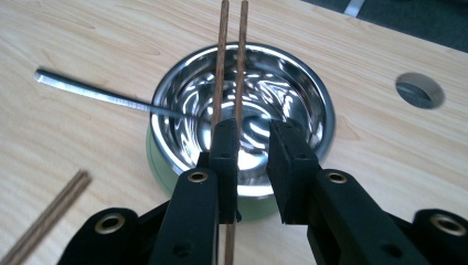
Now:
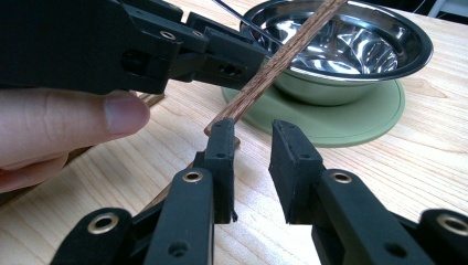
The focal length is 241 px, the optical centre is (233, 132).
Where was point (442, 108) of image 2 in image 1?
[353, 154]
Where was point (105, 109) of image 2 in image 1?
out of view
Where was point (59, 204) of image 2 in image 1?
out of view
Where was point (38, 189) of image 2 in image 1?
out of view
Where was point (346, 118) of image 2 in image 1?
hidden
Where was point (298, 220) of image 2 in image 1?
on the gripper
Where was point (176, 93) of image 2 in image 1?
[103, 172]
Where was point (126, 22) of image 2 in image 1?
moved
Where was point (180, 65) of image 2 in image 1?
out of view
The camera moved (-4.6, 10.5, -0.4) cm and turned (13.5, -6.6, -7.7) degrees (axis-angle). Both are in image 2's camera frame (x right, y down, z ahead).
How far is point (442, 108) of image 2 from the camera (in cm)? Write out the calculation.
Match in image 1: (353, 154)
Lens distortion: small
Corrected for the turn = (353, 154) rotated by (-13.5, 6.6, 7.7) degrees = (390, 238)
Shift in y = 238 - 108 = 130 px
Pixels from centre = 238 - 132 = 106 px
Depth = (focal length * move down - pixels from centre * move ahead) / shift = (241 * 10.5 - 106 * (-0.4)) / 130 = (2530.5 - (-42.4)) / 130 = 2572.9 / 130 = 19.8 cm
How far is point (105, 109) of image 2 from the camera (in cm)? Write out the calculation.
Match in image 1: out of view, so can't triangulate
Estimated depth ~ 7.6 cm
